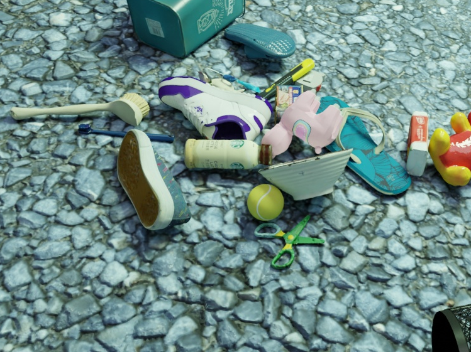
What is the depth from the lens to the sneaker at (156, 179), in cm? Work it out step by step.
Edges: (129, 131), (178, 225)
Actual size across the view ≈ 19.2 cm
Apparent size = sqrt((178 - 129)^2 + (225 - 131)^2) = 106 px
Focal length ≈ 580 px
Depth = focal length * actual size / apparent size = 580 * 19.2 / 106 = 105.1 cm
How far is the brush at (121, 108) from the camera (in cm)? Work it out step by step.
Edges: (14, 107), (147, 115)
Actual size across the view ≈ 26.6 cm
Apparent size = sqrt((147 - 14)^2 + (115 - 107)^2) = 133 px
Depth = focal length * actual size / apparent size = 580 * 26.6 / 133 = 116.0 cm
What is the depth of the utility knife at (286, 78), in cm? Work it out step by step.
Edges: (262, 97), (313, 60)
Actual size across the view ≈ 14.0 cm
Apparent size = sqrt((313 - 262)^2 + (97 - 60)^2) = 63 px
Depth = focal length * actual size / apparent size = 580 * 14.0 / 63 = 128.9 cm
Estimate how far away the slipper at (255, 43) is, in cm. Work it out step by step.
Edges: (226, 38), (292, 38)
Actual size across the view ≈ 15.6 cm
Apparent size = 292 - 226 = 66 px
Depth = focal length * actual size / apparent size = 580 * 15.6 / 66 = 137.1 cm
